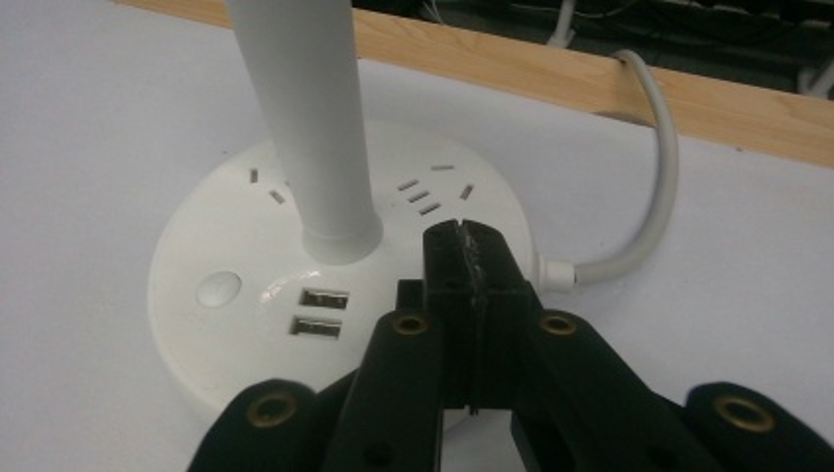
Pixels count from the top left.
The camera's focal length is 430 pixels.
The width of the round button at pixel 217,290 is 1.1 cm.
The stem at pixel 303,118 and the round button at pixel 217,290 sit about 6.0 cm from each other.
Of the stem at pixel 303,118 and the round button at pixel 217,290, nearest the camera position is the stem.
